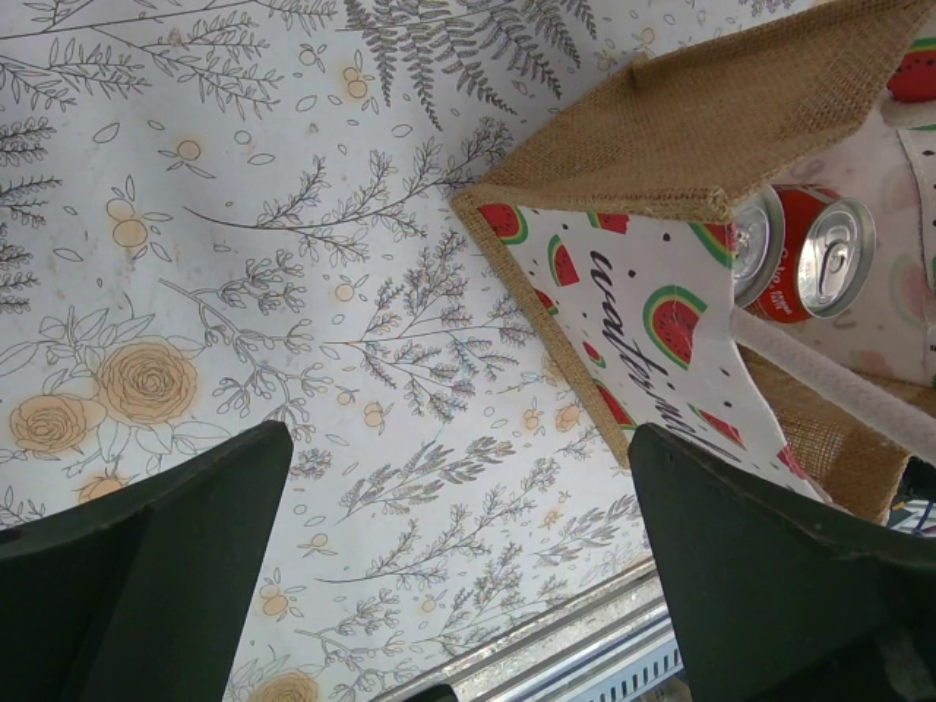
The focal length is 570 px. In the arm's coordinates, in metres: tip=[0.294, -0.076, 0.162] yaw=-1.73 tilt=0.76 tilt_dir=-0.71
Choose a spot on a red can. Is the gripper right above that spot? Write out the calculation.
Red can: pixel (827, 255)
Spot straight below the gripper: (324, 329)
Error right in the picture ≈ 0.194 m
Error up in the picture ≈ 0.038 m
Picture right, in the arm's axes = (cos(yaw), sin(yaw)) = (cos(-1.73), sin(-1.73)) = (-0.159, -0.987)
Picture up, in the arm's axes = (-sin(yaw), cos(yaw)) = (0.987, -0.159)
Move = error right × picture right + error up × picture up = 0.194 × (-0.159, -0.987) + 0.038 × (0.987, -0.159) = (0.007, -0.198) m
Goal = tip + move = (0.294, -0.076) + (0.007, -0.198) = (0.301, -0.274) m
Length of the move = √(0.007² + (-0.198)²) = 0.198 m
Lined up (within 0.02 m)? 0.198 ≥ 0.02, so no
